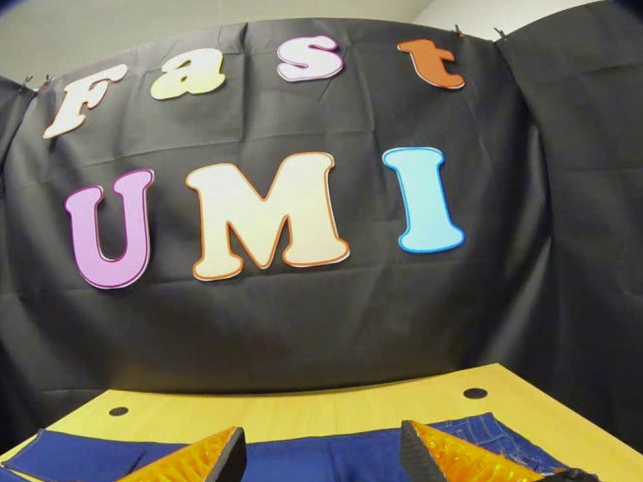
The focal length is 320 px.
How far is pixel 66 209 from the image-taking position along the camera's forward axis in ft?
2.390

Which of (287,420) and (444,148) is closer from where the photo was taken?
(287,420)

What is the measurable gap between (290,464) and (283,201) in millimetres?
639

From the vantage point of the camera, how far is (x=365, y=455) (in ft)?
1.337

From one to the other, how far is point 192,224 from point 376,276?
1.559 feet

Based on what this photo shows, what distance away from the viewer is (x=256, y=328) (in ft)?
2.422

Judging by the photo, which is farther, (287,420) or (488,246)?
(488,246)

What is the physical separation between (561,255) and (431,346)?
23.32 inches

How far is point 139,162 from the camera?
774mm

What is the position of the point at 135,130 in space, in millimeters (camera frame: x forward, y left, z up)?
(800, 528, 411)

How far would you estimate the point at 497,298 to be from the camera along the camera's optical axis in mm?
826

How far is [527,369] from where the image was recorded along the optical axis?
32.56 inches

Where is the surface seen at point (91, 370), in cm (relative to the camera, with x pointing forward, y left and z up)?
(69.4, 67.7, -38.1)

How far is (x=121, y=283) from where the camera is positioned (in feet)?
2.331

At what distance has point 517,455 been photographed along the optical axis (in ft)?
1.082

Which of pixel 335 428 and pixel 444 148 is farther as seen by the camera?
pixel 444 148

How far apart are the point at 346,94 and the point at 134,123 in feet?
2.030

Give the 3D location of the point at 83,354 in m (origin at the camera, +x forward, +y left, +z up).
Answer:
(0.679, 0.678, -0.318)

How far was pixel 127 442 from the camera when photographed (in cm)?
42.2

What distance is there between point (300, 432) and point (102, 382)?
0.644 metres

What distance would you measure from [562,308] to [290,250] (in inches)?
35.59
